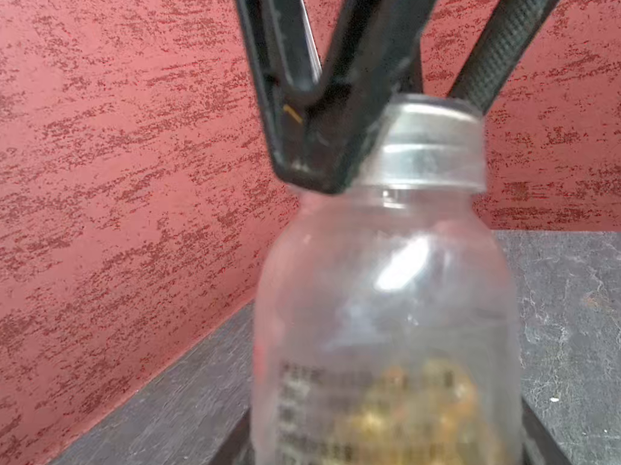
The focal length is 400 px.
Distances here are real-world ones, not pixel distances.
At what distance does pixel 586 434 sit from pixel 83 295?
1.676 ft

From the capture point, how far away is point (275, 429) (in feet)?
0.223

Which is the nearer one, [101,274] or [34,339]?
[34,339]

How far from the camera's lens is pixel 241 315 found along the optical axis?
61.3 centimetres

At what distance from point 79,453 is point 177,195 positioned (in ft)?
0.913

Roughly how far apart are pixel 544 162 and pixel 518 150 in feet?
0.129

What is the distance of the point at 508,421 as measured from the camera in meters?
0.065

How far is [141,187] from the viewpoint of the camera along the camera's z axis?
21.85 inches

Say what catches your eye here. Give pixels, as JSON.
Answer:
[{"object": "uncapped bottle", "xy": [389, 327]}]

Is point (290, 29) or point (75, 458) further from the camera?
point (75, 458)

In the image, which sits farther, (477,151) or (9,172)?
(9,172)

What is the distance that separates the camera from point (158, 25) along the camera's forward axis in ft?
1.829

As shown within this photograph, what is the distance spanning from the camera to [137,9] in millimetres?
539

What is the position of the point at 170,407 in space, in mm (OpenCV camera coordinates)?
(-140, 169, 486)

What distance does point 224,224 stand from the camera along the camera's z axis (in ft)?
2.099

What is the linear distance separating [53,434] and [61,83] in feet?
1.151

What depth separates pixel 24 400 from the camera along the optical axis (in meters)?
0.492

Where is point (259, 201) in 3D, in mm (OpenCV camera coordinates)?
(-76, -50, 682)
